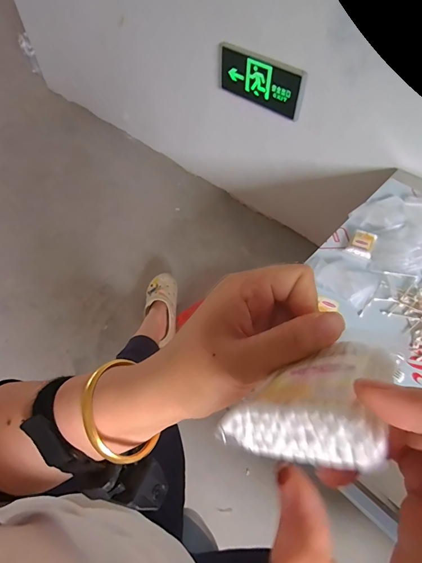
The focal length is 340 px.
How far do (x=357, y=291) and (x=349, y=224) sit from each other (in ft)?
0.724

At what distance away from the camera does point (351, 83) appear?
102.7 centimetres

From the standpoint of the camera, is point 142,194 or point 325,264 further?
point 142,194

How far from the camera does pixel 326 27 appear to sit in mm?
958

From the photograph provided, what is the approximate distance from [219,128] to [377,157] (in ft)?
2.283

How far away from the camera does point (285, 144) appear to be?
1.312 metres

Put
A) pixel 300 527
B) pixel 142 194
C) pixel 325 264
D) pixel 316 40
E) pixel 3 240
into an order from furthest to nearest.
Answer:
pixel 142 194, pixel 3 240, pixel 316 40, pixel 325 264, pixel 300 527

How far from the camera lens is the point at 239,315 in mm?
187

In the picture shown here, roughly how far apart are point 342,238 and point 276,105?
2.060ft

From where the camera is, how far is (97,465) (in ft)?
0.772

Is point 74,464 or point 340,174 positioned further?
point 340,174

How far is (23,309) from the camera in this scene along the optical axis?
132.4cm

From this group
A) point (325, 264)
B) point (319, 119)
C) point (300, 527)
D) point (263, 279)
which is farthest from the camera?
point (319, 119)

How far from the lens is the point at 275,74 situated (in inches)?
44.30

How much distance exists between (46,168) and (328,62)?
145.2 centimetres

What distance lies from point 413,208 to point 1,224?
64.91 inches

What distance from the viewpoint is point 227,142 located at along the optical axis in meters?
1.509

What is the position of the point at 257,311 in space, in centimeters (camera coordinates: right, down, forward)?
(2.7, 1.7, 19.3)

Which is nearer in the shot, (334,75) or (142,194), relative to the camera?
(334,75)

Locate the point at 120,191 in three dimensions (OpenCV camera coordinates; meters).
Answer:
(-0.465, -0.462, 1.735)

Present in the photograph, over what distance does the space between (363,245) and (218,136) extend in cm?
97.2

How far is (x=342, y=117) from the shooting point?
1.116m

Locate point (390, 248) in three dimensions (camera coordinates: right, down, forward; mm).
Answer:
(427, -78, 802)
